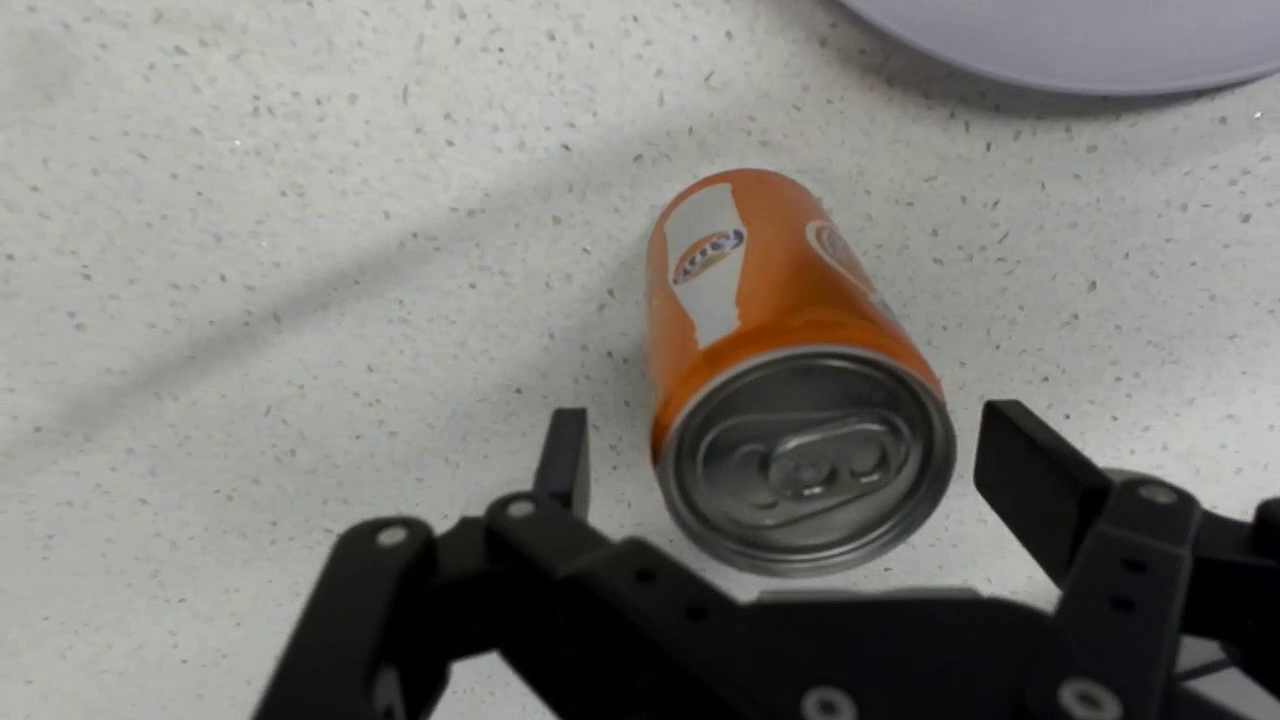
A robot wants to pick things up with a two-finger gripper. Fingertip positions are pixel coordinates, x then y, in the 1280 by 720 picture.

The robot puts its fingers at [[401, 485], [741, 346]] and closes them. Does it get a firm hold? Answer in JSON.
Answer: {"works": false, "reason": "finger_hits_object"}

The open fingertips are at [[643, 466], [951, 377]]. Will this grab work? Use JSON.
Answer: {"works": true}

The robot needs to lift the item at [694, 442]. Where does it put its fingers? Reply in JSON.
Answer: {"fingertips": [[615, 434], [958, 333]]}

